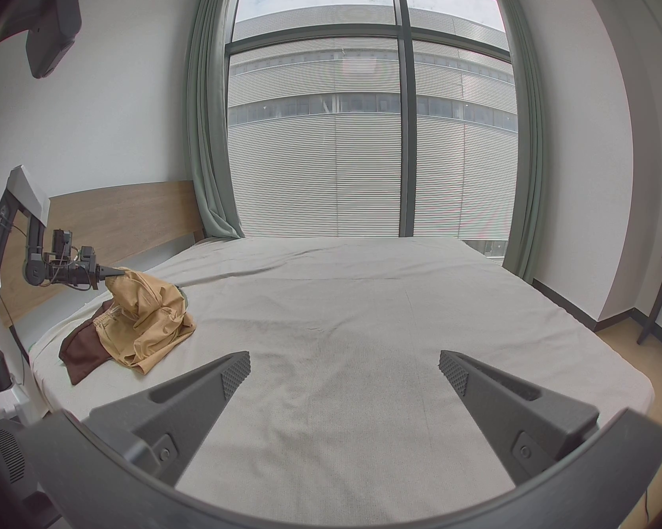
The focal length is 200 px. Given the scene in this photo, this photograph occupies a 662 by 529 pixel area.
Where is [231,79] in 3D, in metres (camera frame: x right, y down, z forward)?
(-0.828, -1.462, 1.169)

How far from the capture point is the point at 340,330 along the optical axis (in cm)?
52.6

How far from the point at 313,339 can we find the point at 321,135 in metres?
1.377

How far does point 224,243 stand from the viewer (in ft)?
4.569

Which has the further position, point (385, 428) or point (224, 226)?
point (224, 226)

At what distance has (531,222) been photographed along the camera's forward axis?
1.130 meters

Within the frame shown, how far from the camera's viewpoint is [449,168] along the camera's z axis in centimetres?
123.7

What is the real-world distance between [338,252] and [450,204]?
0.935m

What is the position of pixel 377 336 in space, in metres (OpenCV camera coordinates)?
(0.114, 0.181, 0.489)

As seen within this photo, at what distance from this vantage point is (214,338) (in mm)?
504

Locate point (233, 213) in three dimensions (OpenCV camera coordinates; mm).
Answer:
(-742, -380, 1443)

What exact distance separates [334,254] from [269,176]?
0.828 m

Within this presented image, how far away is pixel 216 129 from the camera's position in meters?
1.178

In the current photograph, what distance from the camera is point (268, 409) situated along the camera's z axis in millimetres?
324

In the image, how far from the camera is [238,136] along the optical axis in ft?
4.332

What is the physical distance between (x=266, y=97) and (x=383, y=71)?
35.68 inches

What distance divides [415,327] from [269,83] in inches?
71.39

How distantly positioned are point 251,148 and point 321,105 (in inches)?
23.92

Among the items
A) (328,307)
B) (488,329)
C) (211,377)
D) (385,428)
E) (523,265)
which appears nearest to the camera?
(211,377)

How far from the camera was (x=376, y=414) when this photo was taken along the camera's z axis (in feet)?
0.994

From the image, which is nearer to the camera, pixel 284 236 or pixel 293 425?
pixel 293 425

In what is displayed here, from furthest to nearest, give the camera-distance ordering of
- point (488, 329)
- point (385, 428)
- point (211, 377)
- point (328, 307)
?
1. point (328, 307)
2. point (488, 329)
3. point (385, 428)
4. point (211, 377)

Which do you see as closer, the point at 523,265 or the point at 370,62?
the point at 370,62
